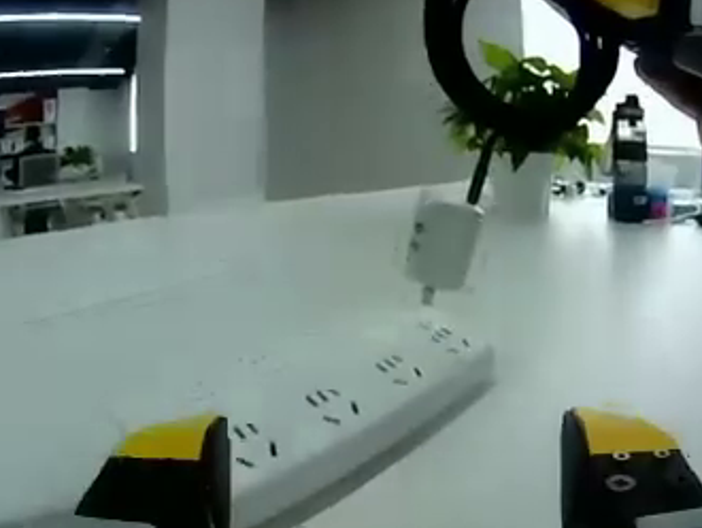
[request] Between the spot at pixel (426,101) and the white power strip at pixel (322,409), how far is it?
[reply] about 2.721 m
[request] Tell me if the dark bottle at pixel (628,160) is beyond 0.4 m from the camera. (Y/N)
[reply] Y
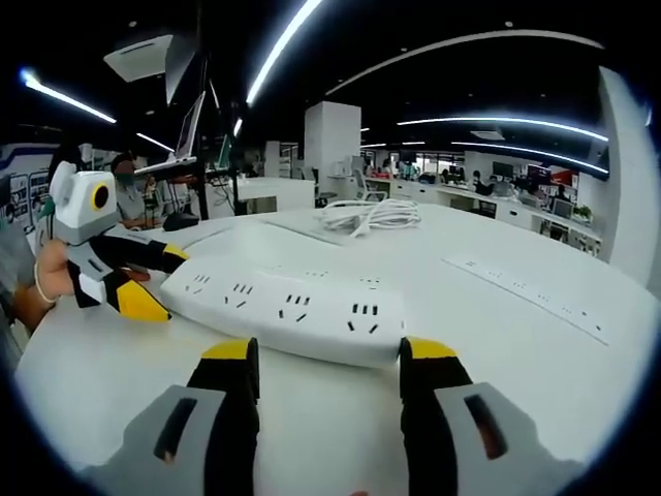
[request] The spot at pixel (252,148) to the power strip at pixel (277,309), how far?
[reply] about 5.810 m
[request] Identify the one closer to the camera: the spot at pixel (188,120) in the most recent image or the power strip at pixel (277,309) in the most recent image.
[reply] the power strip at pixel (277,309) in the most recent image
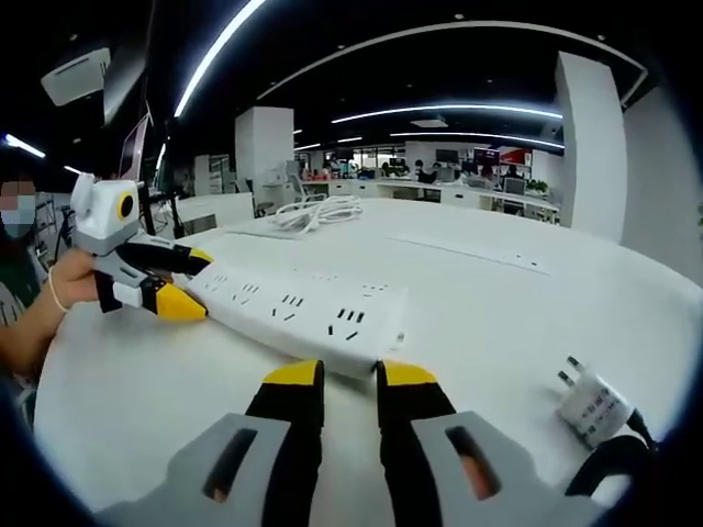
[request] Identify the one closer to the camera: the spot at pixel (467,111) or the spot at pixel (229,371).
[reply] the spot at pixel (229,371)
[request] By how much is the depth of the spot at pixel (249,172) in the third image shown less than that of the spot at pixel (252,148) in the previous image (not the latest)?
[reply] 1.196 m
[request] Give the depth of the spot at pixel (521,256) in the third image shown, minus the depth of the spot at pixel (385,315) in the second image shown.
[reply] 0.174 m
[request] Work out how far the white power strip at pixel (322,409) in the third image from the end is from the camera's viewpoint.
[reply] about 0.195 m
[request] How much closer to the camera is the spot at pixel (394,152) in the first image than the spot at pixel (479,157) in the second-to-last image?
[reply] 1.180 m
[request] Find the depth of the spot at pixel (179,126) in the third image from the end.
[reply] about 2.505 m
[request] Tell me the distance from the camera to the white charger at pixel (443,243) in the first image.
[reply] about 0.312 m
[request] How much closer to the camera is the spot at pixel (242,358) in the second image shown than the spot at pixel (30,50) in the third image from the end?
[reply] 3.889 m
